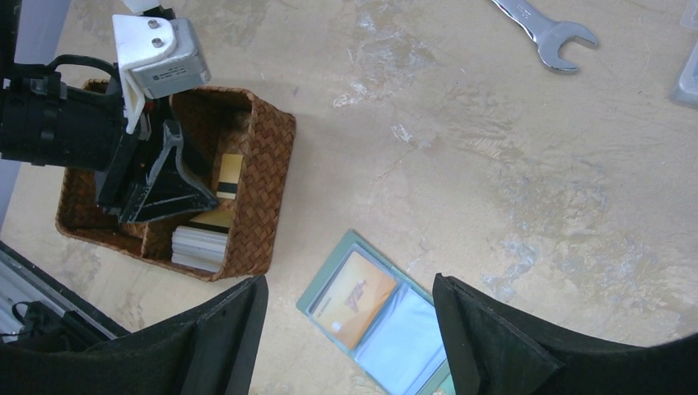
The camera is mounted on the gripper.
right or left: where does the orange-yellow credit card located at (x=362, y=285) have to go to get to the woven basket located at (x=234, y=123)?
=> left
Toward the woven basket located at (x=234, y=123), does the orange-yellow credit card need to move up or down in the image?
=> up
Would the gripper's fingertips be past the woven basket located at (x=234, y=123) after a 400 mm push forward?
=> yes
